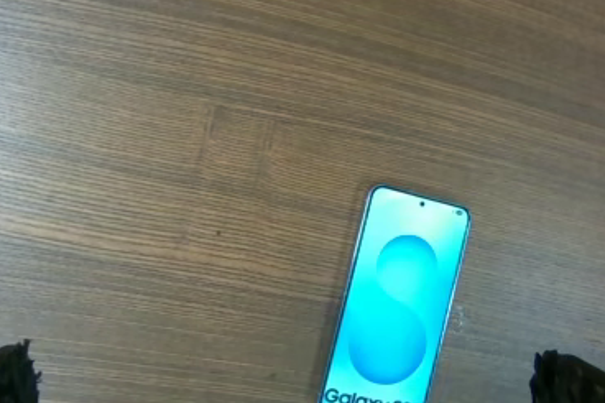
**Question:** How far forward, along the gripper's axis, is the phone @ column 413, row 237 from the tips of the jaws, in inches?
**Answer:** 8.6

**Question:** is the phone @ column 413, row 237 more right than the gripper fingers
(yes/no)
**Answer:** yes

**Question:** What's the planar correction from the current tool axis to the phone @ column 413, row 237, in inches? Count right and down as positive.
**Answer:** (2.9, 4.0)

